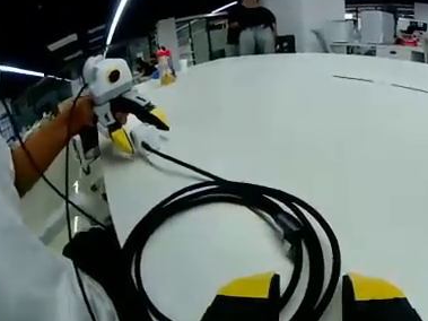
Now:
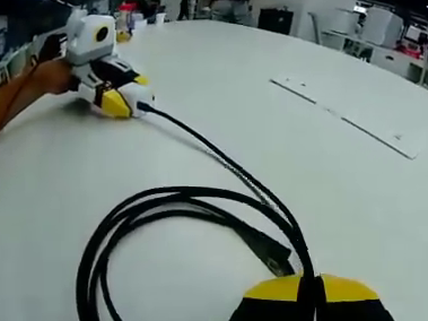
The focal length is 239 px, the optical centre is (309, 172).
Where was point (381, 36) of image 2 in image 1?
[379, 35]
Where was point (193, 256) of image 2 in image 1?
[367, 128]
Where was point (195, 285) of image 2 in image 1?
[377, 134]
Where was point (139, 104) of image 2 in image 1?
moved
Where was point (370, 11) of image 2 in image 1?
[362, 15]
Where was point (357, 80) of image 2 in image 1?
[384, 68]
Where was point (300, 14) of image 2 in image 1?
[302, 34]
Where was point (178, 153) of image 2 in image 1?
[319, 106]
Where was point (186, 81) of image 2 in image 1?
[276, 85]
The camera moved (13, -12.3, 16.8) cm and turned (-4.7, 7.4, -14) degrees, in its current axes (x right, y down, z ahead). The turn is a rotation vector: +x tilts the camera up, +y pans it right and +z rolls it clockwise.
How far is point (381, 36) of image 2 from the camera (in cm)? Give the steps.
Match in image 1: (379, 35)
Lens distortion: too large to triangulate
Depth ≈ 209.9 cm
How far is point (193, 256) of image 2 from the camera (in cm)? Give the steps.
Match in image 1: (367, 128)
Lens distortion: too large to triangulate
Depth ≈ 14.0 cm
